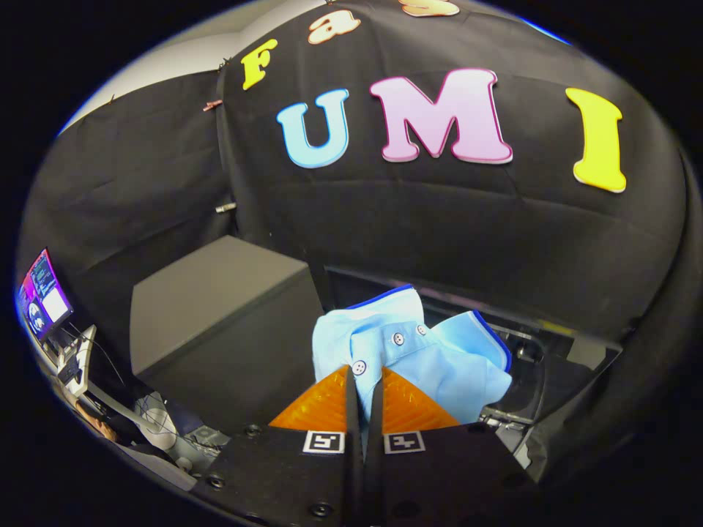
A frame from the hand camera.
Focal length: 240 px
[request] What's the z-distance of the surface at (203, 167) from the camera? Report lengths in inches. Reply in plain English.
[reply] In this image, the depth of the surface at (203, 167) is roughly 38.5 in.
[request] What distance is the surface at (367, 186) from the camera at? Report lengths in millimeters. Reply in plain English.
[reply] The surface at (367, 186) has a depth from the camera of 699 mm.
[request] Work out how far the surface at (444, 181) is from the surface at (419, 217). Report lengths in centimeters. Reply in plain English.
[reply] The distance separating the surface at (444, 181) and the surface at (419, 217) is roughly 14.9 cm.
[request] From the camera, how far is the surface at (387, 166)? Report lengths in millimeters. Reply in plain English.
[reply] The surface at (387, 166) has a depth from the camera of 621 mm.
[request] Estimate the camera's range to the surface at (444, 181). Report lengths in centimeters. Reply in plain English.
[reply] The camera is separated from the surface at (444, 181) by 54.6 cm.
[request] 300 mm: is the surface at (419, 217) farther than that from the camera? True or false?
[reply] true
